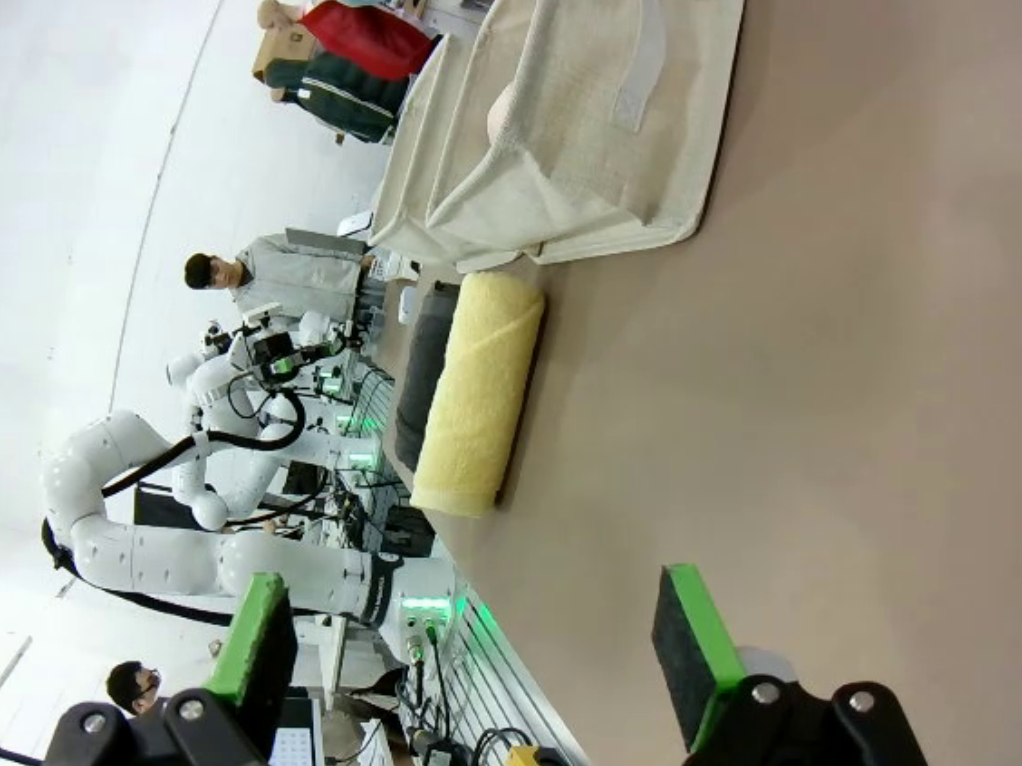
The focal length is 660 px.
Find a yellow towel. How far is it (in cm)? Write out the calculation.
Position in the image: (479, 390)
Edges: (440, 378), (525, 399)
Size in pixels = √((525 - 440)² + (399 - 378)²) = 88 px
Real size ≈ 7.6 cm
Depth = focal length · real size / size in pixels = 660 · 7.6 / 88 = 57.0 cm
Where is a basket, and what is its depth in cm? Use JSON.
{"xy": [571, 131], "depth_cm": 33.4}
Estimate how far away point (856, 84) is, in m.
0.255
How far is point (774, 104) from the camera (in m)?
0.315
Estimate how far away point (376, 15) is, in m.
2.998
